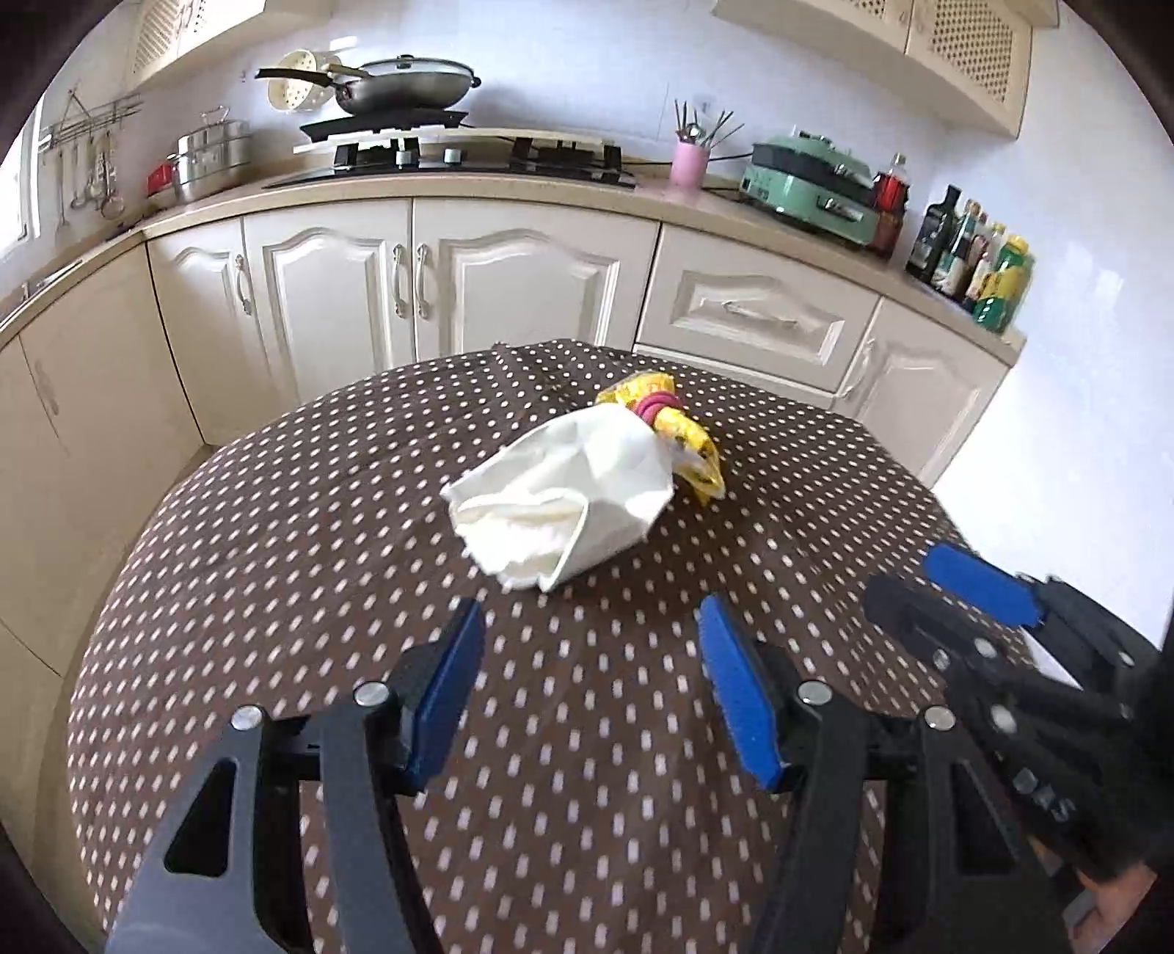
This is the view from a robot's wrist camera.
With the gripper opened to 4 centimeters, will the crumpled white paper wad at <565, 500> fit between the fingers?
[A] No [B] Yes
A

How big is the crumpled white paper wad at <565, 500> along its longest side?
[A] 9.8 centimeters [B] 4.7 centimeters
A

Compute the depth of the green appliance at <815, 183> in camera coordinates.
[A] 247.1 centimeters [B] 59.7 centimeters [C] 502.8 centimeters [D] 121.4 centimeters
B

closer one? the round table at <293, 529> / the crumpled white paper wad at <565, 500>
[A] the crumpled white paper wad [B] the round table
A

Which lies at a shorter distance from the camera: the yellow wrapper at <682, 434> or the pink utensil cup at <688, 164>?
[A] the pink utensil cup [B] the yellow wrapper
B

